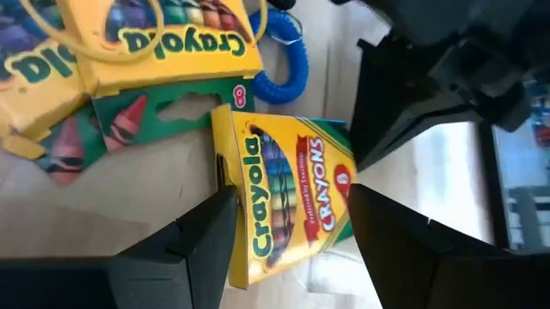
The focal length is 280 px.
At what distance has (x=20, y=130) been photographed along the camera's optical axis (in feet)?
0.255

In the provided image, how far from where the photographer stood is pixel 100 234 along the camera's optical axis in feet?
0.304

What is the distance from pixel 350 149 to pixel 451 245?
11.2 centimetres

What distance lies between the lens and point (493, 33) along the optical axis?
0.410 feet

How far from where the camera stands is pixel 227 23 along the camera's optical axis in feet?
0.390

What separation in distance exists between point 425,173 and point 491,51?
0.174 m

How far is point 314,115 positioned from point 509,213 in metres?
0.382

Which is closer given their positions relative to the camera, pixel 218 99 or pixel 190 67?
pixel 190 67

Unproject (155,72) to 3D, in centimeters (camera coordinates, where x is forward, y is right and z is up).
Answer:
(9.4, -4.0, 2.7)

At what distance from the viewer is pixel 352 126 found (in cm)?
17.4

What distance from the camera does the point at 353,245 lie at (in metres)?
0.180

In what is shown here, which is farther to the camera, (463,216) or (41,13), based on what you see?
(463,216)

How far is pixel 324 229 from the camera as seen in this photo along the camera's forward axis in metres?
0.141

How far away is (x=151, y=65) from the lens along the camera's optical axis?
0.307ft

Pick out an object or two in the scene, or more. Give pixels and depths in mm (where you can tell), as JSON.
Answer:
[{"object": "yellow-and-green crayon box", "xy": [288, 193], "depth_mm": 129}, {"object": "blue band", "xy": [288, 63]}]

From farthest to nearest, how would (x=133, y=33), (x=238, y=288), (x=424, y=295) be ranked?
(x=238, y=288)
(x=133, y=33)
(x=424, y=295)

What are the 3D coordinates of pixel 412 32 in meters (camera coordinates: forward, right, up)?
(0.115, 0.057, 0.050)

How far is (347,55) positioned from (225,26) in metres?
0.132
